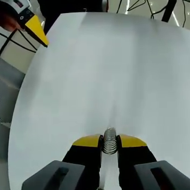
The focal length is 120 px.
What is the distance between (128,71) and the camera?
0.786 ft

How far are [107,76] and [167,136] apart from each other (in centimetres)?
17.9

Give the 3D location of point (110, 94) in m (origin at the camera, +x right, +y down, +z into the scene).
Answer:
(0.030, -0.002, 0.228)

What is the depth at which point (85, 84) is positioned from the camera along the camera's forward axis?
0.240 m

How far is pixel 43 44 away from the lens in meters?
0.136

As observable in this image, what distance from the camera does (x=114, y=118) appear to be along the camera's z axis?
0.695 ft

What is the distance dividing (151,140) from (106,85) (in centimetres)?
14.2

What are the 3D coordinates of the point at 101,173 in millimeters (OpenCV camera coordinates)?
(7, 147, 181)

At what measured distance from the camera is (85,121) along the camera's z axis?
21.6 cm

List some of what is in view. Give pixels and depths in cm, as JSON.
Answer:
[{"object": "small coil spring", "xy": [110, 140], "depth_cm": 11.1}]

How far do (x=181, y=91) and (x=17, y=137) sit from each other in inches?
15.65

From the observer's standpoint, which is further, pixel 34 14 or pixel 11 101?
pixel 11 101

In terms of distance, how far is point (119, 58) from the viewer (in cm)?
25.3

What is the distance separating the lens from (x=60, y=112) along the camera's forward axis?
226 mm

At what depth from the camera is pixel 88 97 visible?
23.0 centimetres

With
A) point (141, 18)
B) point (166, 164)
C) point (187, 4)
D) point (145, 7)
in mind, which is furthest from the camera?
point (187, 4)

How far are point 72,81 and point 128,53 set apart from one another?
5.76 inches

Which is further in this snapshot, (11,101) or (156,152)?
(11,101)
